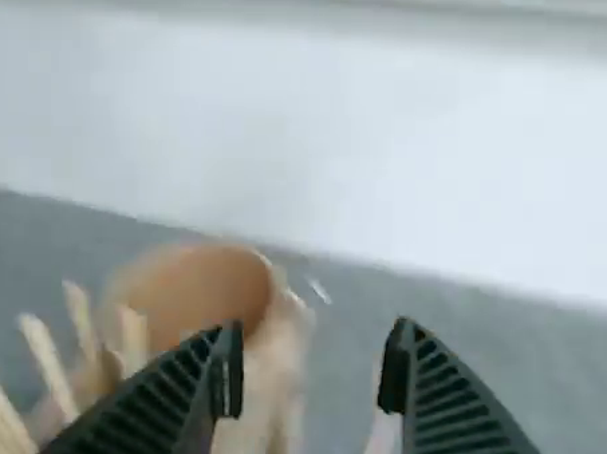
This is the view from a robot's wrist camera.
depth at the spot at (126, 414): 3.6 inches
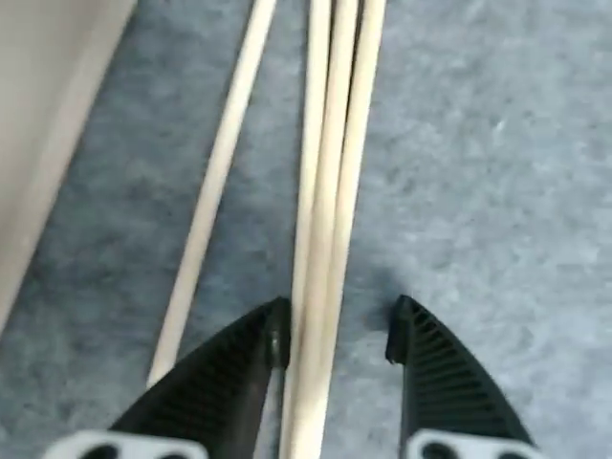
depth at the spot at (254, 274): 4.7 inches
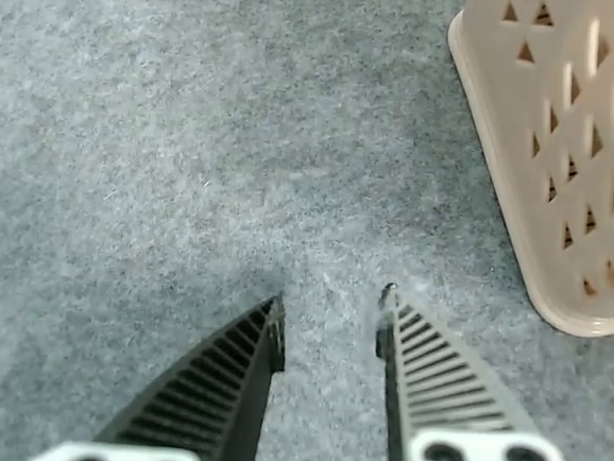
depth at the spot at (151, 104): 8.3 inches
